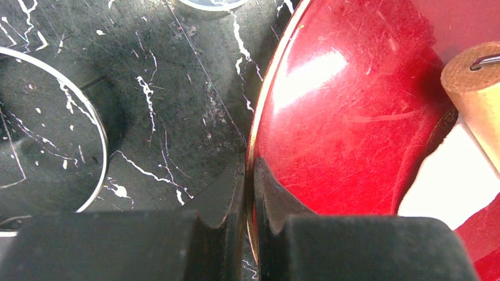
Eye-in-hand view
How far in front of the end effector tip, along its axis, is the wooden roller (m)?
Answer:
approx. 0.010 m
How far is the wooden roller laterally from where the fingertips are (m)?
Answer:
right: 0.108 m
